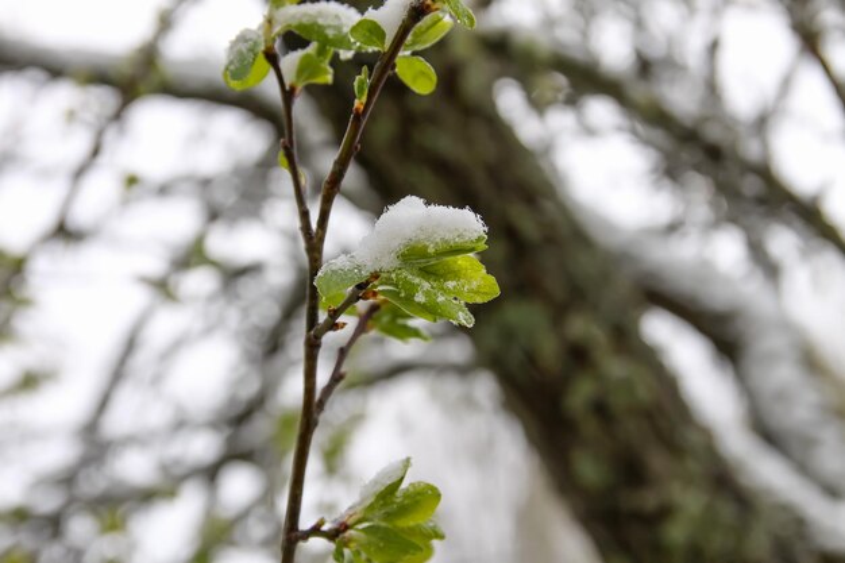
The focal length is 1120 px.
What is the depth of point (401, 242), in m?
0.230
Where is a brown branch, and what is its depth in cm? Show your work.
Pixel: (292, 149)
Edge pixels: (273, 49), (308, 254)
Size in pixels = √((308 − 273)² + (254 − 49)²) = 208 px
True size ≈ 4.6 cm
Distance = focal length × true size ÷ size in pixels = 1120 × 4.6 ÷ 208 = 24.8 cm
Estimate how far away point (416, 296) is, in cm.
22.8
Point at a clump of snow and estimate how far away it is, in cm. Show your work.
Pixel: (411, 234)
Edge pixels: (324, 266), (477, 215)
Size in pixels = √((477 − 324)² + (266 − 215)²) = 161 px
True size ≈ 3.3 cm
Distance = focal length × true size ÷ size in pixels = 1120 × 3.3 ÷ 161 = 23.0 cm
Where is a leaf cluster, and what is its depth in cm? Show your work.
Pixel: (417, 284)
Edge pixels: (317, 289), (494, 278)
Size in pixels = √((494 − 317)² + (289 − 278)²) = 177 px
True size ≈ 3.6 cm
Distance = focal length × true size ÷ size in pixels = 1120 × 3.6 ÷ 177 = 22.8 cm
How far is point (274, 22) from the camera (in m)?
0.254
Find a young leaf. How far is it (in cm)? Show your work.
Pixel: (423, 297)
Edge pixels: (381, 278), (474, 323)
Size in pixels = √((474 − 381)² + (323 − 278)²) = 103 px
True size ≈ 2.1 cm
Distance = focal length × true size ÷ size in pixels = 1120 × 2.1 ÷ 103 = 22.8 cm
